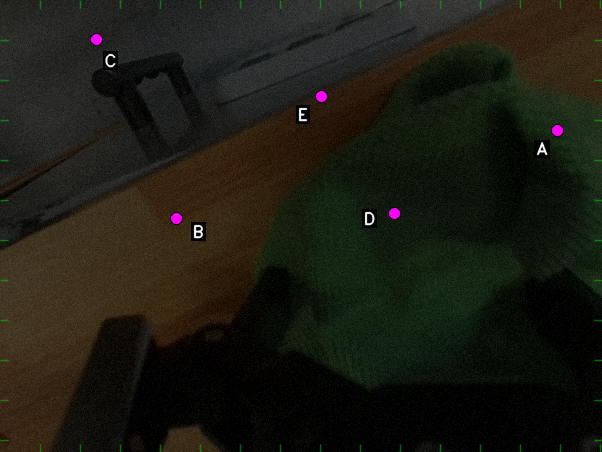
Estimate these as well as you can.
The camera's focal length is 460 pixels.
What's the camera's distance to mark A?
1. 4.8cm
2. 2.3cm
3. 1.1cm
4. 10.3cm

4. 10.3cm

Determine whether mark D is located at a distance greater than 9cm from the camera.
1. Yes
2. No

1. Yes

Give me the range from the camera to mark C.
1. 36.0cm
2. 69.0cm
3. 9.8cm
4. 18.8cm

2. 69.0cm

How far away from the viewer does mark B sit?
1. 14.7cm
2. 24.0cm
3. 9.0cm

1. 14.7cm

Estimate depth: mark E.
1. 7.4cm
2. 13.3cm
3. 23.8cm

2. 13.3cm

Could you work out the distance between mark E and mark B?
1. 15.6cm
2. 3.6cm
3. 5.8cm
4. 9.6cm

3. 5.8cm

